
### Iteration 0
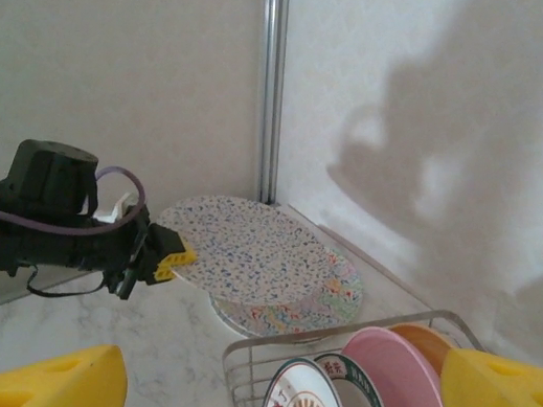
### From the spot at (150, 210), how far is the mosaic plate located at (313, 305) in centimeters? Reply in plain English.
Straight-line distance, the spot at (150, 210) to the mosaic plate located at (313, 305): 38.2 cm.

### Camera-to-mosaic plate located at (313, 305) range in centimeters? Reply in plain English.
The distance between the lens and the mosaic plate located at (313, 305) is 65.4 cm.

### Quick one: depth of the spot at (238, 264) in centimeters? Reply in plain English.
Along the camera's viewing axis, the spot at (238, 264) is 55.9 cm out.


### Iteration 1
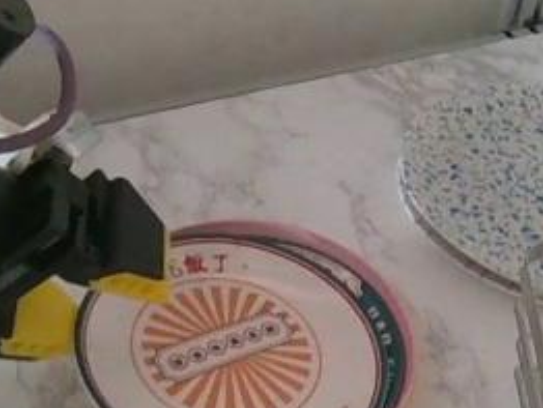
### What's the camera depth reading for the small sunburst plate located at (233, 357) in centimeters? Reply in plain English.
The estimated depth of the small sunburst plate located at (233, 357) from the camera is 48.1 cm.

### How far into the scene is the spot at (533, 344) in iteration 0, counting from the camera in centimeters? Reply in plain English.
The spot at (533, 344) in iteration 0 has a depth from the camera of 54.7 cm.

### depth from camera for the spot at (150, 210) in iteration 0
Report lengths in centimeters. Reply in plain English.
From where the picture was taken, the spot at (150, 210) in iteration 0 is about 82.3 cm away.

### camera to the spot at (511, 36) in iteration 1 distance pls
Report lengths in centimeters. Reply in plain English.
The picture puts the spot at (511, 36) in iteration 1 at a depth of 87.0 cm.

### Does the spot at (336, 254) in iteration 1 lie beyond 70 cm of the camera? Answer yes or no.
no

